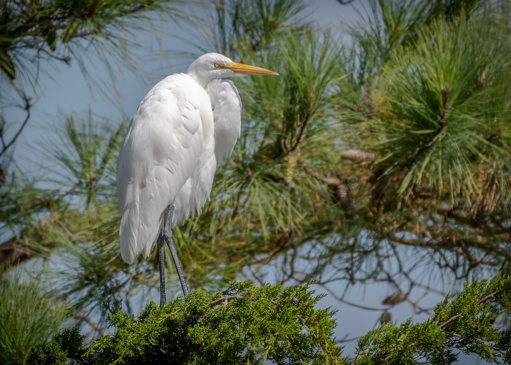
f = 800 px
The white bird sits five feet from the camera.
